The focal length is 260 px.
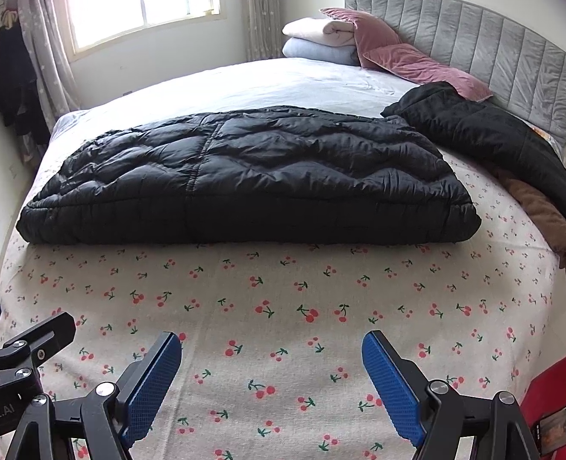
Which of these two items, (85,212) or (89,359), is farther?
(85,212)

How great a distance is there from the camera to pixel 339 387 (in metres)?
0.17

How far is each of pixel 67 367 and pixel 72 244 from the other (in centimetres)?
16.9

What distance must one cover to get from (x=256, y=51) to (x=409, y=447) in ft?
9.64

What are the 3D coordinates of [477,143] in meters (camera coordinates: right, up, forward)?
(0.362, 0.174, 0.375)

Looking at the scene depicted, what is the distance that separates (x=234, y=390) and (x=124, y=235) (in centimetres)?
20.5

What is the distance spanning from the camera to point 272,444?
0.463 ft

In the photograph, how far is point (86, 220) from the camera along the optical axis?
0.25 m

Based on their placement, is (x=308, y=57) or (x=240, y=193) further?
(x=308, y=57)

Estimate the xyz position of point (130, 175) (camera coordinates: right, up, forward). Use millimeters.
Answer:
(-167, 65, 252)

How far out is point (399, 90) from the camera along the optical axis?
89.5cm

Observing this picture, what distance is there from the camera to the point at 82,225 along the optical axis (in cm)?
24.9

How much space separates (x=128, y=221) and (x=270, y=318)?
0.598 feet

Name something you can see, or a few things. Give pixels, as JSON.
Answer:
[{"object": "grey headboard", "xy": [485, 48]}, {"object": "brown garment", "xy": [545, 215]}]

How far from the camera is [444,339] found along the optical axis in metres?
0.20

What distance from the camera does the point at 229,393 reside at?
0.557 feet

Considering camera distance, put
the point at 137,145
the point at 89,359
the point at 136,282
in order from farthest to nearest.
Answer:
1. the point at 137,145
2. the point at 136,282
3. the point at 89,359

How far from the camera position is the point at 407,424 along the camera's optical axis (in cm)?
5.9
